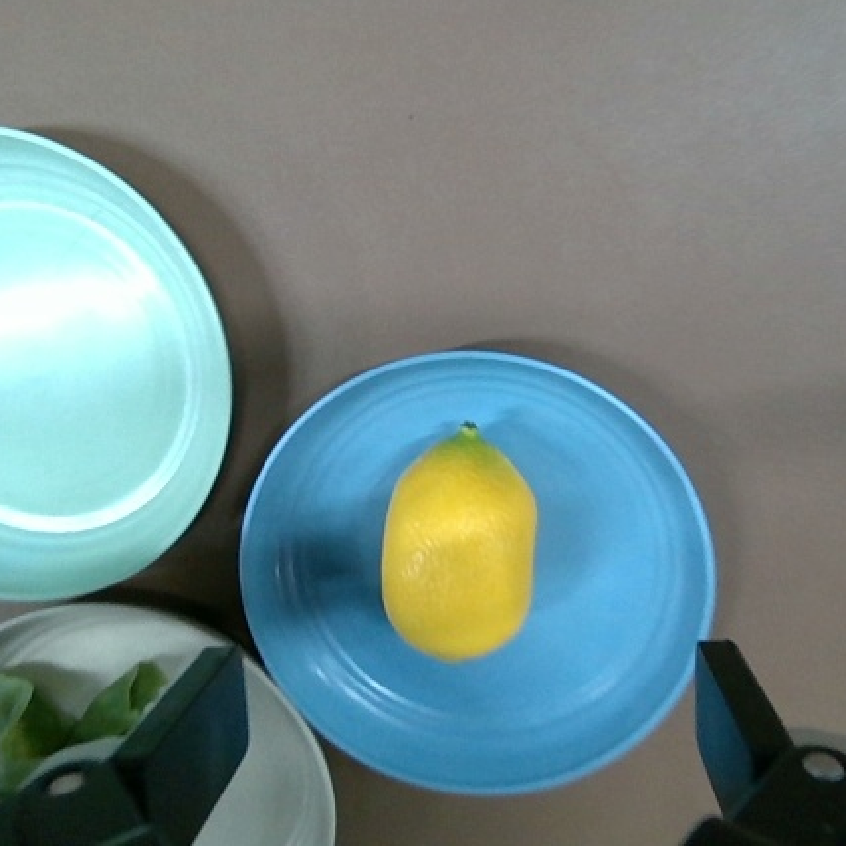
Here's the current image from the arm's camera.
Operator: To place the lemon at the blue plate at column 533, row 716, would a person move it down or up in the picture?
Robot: down
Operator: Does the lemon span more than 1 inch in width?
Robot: yes
